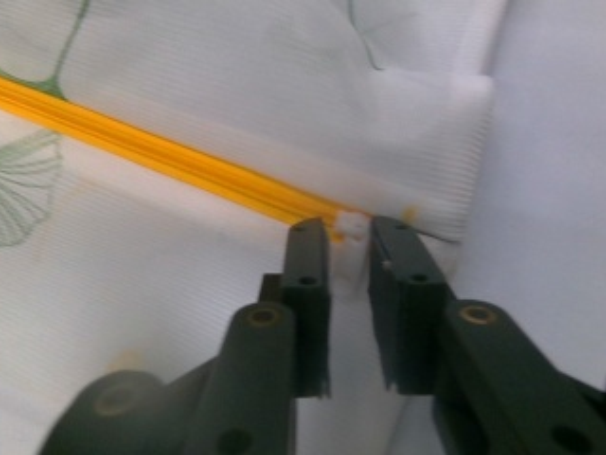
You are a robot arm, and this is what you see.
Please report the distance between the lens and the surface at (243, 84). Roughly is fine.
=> 5 inches
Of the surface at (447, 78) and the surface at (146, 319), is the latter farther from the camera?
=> yep
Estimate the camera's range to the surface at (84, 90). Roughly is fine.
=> 6 inches
